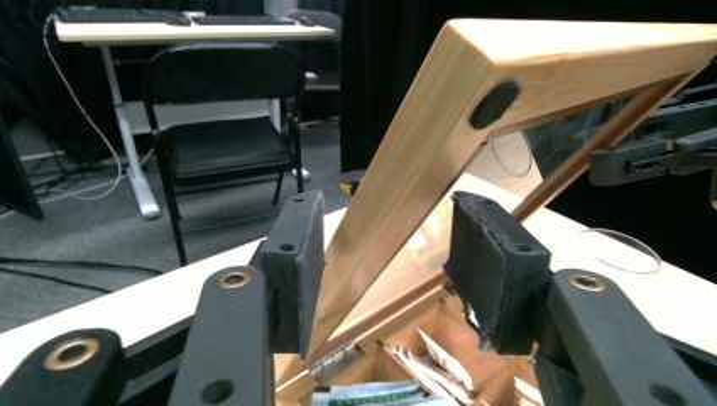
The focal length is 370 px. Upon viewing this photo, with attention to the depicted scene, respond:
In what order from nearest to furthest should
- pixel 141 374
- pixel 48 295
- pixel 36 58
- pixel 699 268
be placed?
pixel 141 374
pixel 699 268
pixel 48 295
pixel 36 58

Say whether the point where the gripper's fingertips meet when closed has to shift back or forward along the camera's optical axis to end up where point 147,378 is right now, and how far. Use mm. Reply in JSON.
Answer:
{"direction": "back", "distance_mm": 54}

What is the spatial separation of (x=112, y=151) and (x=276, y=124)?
840 millimetres

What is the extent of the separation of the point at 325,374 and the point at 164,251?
137.2 cm

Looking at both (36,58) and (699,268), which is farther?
(36,58)

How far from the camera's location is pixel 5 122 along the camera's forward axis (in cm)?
167.4

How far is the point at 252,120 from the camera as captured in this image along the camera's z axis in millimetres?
1443

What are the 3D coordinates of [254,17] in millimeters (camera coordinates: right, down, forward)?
(-517, -921, 1815)

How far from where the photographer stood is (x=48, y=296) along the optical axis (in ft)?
3.82

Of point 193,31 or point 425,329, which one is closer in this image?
point 425,329

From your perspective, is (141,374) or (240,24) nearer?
(141,374)

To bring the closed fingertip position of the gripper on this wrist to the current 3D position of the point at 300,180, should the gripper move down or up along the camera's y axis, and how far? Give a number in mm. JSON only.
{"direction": "up", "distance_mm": 88}

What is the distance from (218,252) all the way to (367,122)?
838 millimetres

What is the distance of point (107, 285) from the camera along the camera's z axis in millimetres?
1230

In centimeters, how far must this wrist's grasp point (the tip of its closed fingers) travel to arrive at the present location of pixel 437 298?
20.1

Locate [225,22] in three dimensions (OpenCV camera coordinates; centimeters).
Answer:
(-59.7, -80.9, 163.9)

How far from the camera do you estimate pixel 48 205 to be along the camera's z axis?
5.262 ft

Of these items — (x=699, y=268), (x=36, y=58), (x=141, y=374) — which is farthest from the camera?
(x=36, y=58)

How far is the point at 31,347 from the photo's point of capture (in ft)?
1.04

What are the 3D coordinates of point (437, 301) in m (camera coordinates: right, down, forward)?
(0.063, 0.079, 0.294)

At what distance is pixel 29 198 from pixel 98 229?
265 mm

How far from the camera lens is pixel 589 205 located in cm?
103.0

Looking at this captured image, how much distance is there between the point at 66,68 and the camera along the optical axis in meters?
1.61

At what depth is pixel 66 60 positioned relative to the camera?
5.239 ft

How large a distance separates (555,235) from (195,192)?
65.36 inches

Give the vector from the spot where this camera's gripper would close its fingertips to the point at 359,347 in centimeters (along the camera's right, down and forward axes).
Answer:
(-0.9, 9.2, 13.9)

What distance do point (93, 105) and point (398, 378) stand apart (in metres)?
2.06
